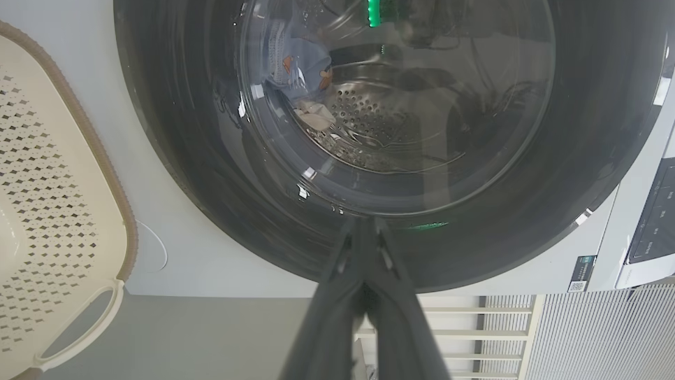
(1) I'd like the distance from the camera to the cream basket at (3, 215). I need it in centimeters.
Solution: 40.4 centimeters
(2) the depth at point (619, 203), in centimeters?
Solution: 32.9 centimeters
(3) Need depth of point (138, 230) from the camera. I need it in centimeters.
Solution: 46.4 centimeters
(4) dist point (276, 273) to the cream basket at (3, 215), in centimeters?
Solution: 31.1 centimeters
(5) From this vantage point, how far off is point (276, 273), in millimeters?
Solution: 468 millimeters
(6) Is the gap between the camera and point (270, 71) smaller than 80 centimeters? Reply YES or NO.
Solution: YES
